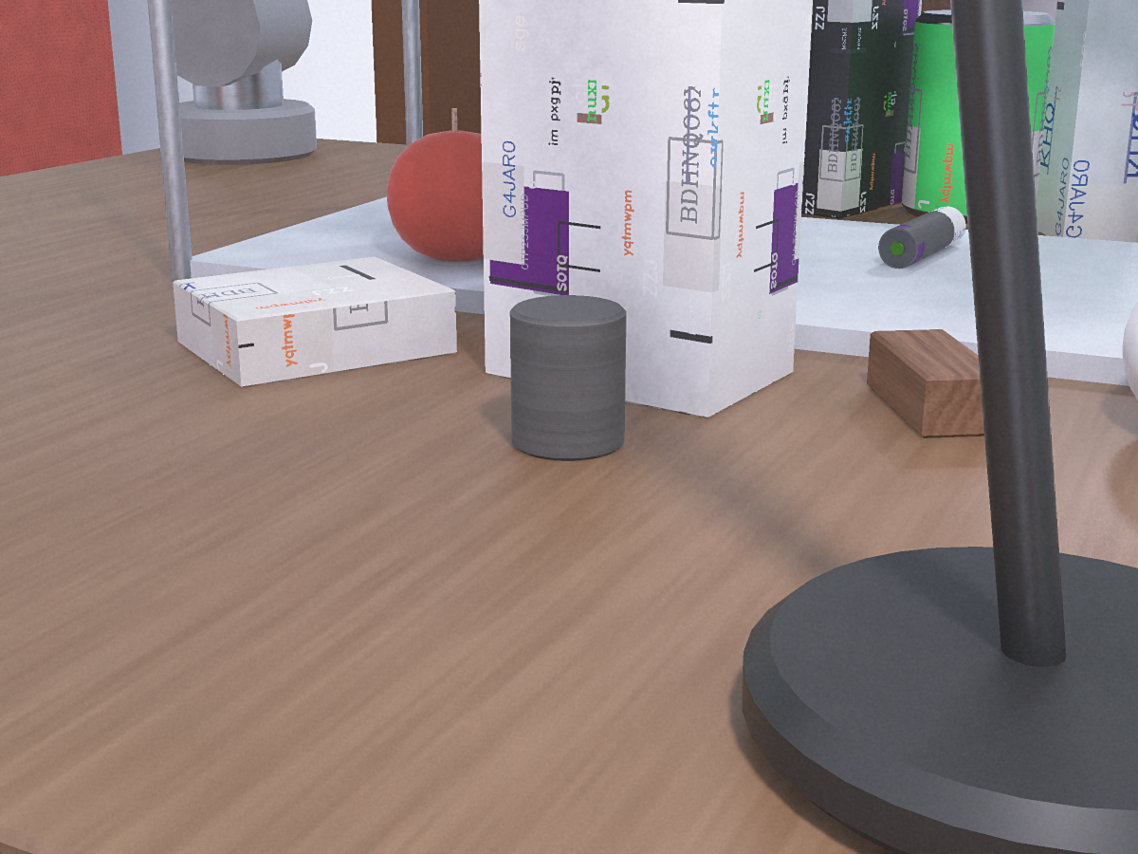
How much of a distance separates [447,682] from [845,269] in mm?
390

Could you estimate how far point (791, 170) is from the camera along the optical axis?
1.621ft

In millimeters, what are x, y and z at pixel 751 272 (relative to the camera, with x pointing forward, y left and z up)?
(483, -60, 51)

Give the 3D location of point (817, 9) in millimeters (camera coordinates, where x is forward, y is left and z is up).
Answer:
(791, -135, 226)

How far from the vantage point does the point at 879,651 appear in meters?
0.283

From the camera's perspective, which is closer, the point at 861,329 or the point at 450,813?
the point at 450,813

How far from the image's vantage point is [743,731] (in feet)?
0.950

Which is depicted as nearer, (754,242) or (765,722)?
(765,722)

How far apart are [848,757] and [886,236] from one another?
0.429 m

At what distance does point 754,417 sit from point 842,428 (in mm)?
29

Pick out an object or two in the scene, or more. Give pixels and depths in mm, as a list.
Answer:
- box (314, 320): 514 mm
- battery (921, 237): 644 mm

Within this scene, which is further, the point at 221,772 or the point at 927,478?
the point at 927,478

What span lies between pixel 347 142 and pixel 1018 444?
0.905 m

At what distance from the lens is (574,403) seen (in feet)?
1.414

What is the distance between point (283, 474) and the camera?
0.426m

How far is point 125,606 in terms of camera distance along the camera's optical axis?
342mm

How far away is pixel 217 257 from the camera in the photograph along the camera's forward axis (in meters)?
0.667

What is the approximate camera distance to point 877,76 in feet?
2.660
